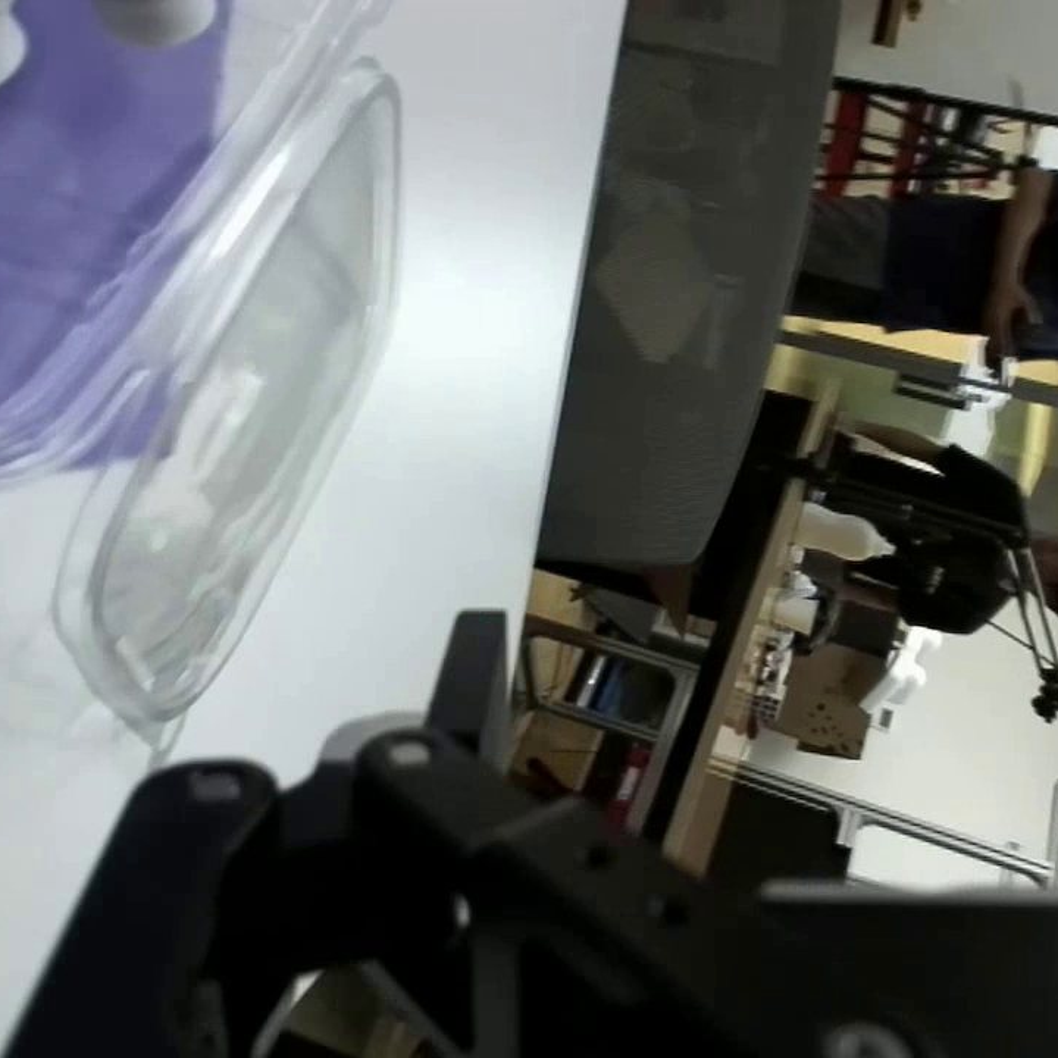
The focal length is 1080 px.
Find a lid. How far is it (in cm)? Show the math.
Pixel: (194, 509)
Edge pixels: (91, 685), (387, 77)
Size in pixels = sqrt((387 - 91)**2 + (685 - 77)**2) = 676 px
True size ~ 20.7 cm
Distance from the camera = focal length * true size / size in pixels = 1080 * 20.7 / 676 = 33.1 cm
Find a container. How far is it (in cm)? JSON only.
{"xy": [143, 343], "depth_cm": 26.9}
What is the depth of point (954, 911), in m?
0.095
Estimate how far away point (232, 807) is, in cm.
10.3
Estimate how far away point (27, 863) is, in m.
0.280
